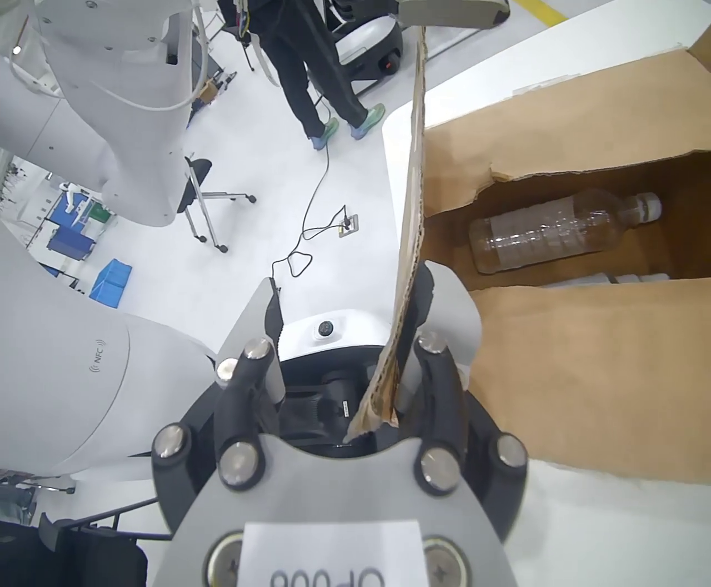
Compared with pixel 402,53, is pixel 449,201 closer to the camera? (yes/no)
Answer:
Yes
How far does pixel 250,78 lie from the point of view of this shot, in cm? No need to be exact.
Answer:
350
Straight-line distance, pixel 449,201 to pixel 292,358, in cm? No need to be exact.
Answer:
68
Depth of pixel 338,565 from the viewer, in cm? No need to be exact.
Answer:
4
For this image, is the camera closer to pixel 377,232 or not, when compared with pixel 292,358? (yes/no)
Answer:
No
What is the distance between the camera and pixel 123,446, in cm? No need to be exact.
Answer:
32
